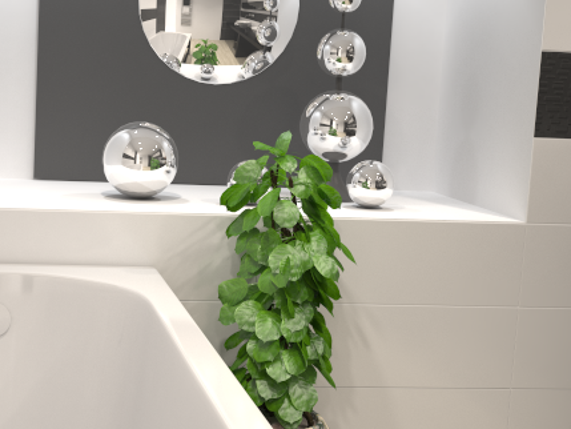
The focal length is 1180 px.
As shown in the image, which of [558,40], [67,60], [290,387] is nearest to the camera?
[290,387]

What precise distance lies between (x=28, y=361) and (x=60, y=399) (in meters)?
0.15

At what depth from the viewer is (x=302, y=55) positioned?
458cm

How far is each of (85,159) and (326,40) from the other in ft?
3.30

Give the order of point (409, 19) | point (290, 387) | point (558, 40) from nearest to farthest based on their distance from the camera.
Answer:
point (290, 387) → point (558, 40) → point (409, 19)

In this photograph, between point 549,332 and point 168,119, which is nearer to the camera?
point 549,332

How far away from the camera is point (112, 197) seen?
3995 mm

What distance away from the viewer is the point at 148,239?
370cm

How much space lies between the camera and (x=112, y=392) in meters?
3.35

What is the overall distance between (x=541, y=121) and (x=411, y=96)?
856 millimetres

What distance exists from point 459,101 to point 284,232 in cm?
126

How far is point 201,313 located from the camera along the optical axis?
378cm

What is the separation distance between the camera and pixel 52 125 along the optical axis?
14.4 ft

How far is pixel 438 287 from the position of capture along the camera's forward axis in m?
3.96

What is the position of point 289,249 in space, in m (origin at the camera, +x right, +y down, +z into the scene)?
(0.01, 0.10, 3.45)

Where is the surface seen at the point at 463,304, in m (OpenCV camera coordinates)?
(0.58, 0.30, 3.99)

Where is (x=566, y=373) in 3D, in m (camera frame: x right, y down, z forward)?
(0.93, 0.53, 4.11)

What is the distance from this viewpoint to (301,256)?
347 cm

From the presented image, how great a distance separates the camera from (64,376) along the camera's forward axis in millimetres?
3457

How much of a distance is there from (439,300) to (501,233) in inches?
11.6

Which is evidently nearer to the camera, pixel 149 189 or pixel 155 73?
pixel 149 189

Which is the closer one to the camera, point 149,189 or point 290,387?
point 290,387

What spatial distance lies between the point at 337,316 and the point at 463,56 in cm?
123
